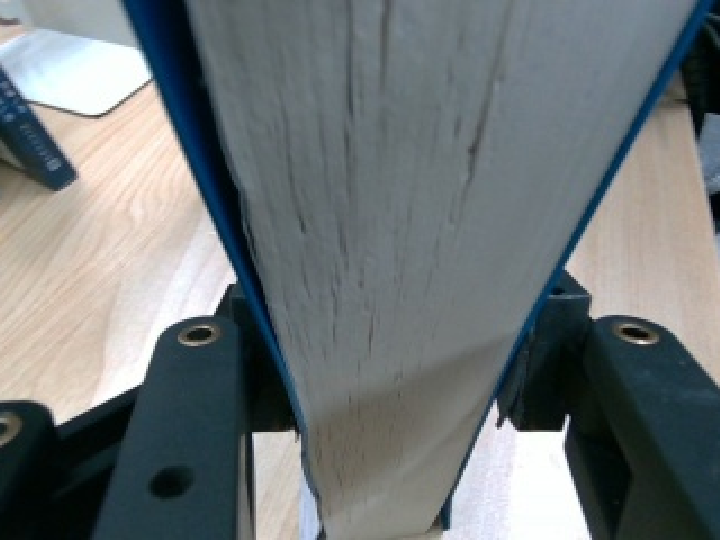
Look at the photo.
### Estimate the true distance between the spot at [660, 205] and the spot at [651, 406]. Report lengths in centimetres.
approx 23.9 centimetres

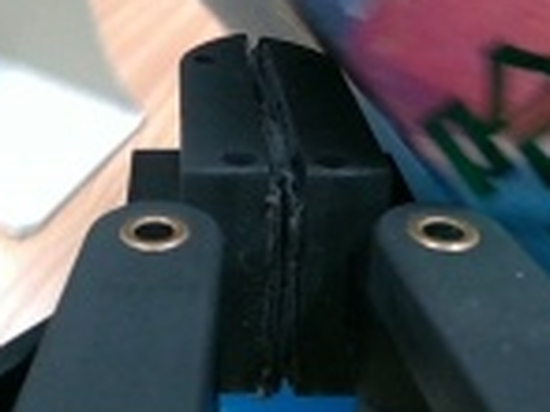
### Estimate the true distance between the spot at [465, 24] and the spot at [364, 65]. Report lengths in centimetres.
approx 1.7 centimetres

